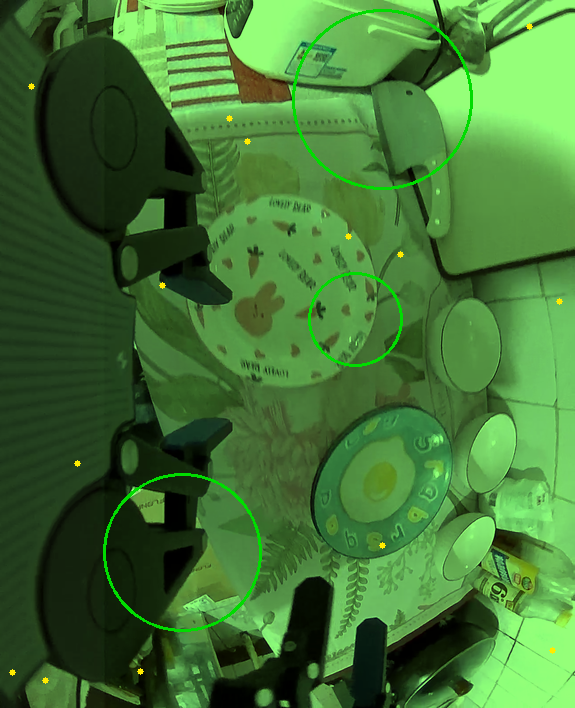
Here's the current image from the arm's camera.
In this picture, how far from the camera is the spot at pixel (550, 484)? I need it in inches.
14.2 inches

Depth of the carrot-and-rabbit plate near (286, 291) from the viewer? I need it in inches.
14.0 inches

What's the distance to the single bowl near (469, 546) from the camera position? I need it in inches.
17.4 inches

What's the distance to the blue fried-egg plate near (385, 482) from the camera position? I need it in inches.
15.6 inches

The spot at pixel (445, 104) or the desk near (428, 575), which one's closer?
the spot at pixel (445, 104)

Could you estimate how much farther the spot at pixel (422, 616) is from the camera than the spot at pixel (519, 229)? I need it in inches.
7.8 inches

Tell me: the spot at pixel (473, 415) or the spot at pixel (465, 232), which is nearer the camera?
the spot at pixel (465, 232)

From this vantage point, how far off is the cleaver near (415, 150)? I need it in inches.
13.8 inches

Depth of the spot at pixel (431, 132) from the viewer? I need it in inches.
12.8 inches

